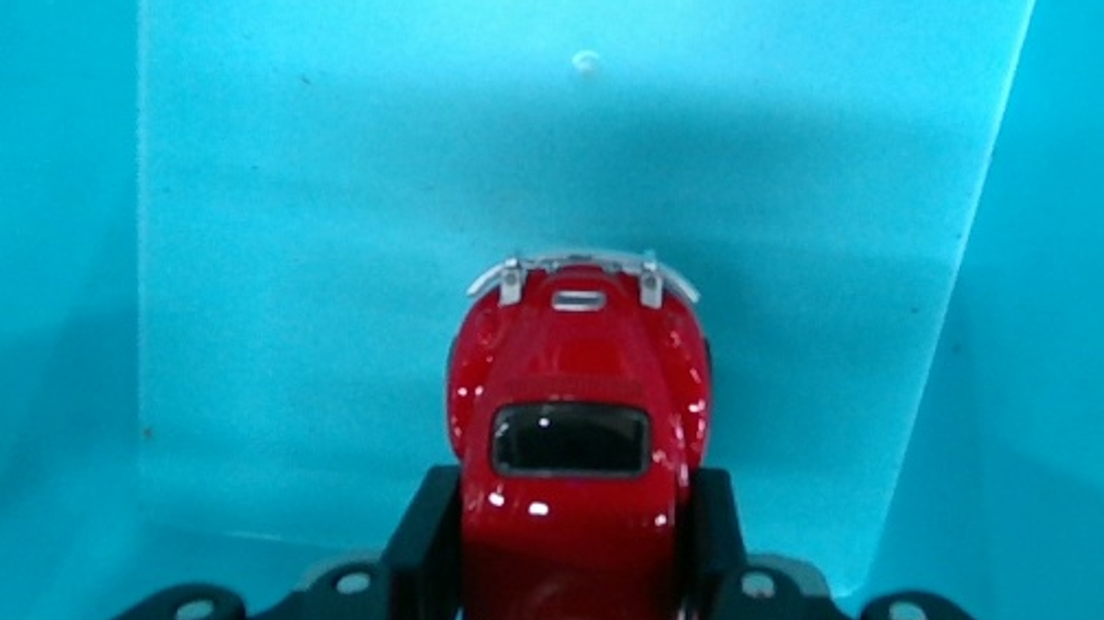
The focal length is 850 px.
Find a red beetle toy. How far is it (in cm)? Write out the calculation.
Position in the image: (577, 417)
Edges: (463, 492), (688, 492)
Size in pixels = 688 - 463 = 225 px
Physical size ~ 3.6 cm
Depth = focal length * physical size / size in pixels = 850 * 3.6 / 225 = 13.6 cm
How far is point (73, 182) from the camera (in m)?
0.191
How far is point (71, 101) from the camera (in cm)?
18.6
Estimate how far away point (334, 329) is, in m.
0.231
